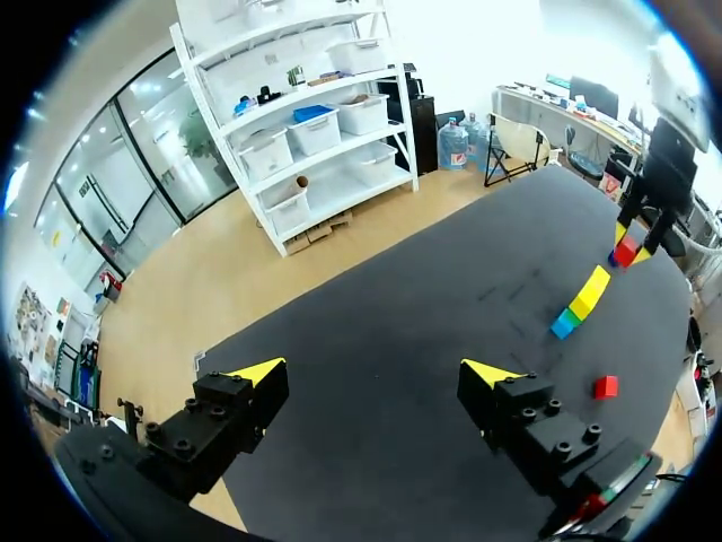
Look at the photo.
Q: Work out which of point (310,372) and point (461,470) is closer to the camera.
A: point (461,470)
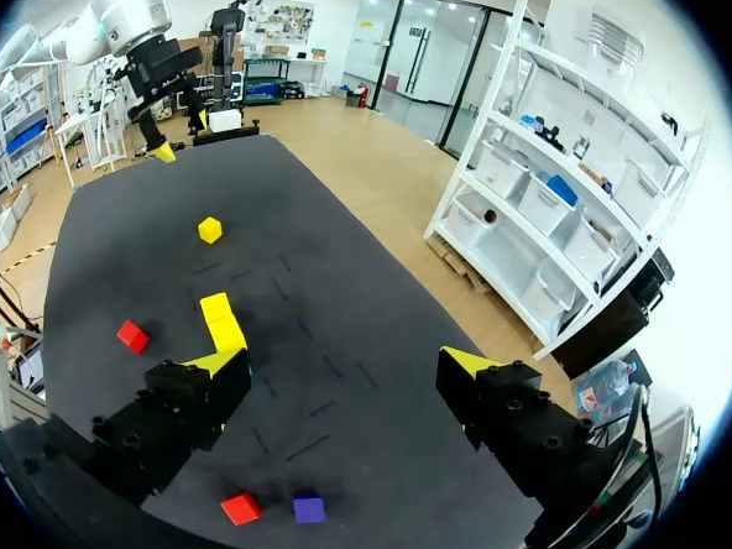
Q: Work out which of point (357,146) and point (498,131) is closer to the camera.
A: point (498,131)
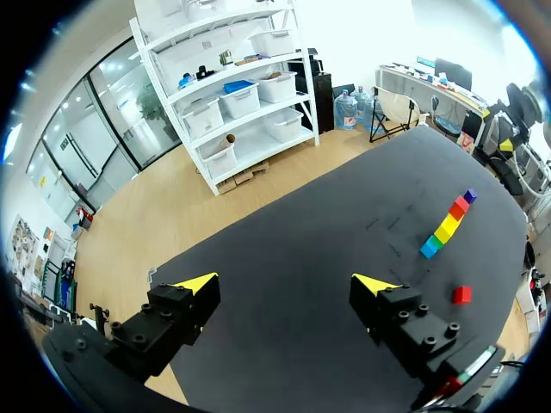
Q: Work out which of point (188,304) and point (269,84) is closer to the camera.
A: point (188,304)
